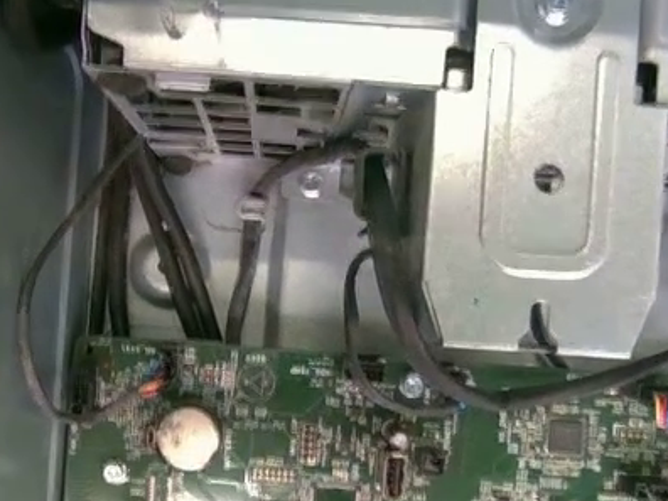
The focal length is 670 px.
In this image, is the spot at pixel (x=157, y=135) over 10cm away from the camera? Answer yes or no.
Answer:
Yes.
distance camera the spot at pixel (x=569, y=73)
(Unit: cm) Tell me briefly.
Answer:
It's 14.4cm away.
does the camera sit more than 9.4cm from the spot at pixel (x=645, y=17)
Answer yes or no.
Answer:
Yes.
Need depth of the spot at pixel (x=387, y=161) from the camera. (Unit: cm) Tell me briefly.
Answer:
Roughly 16.2cm from the viewpoint.
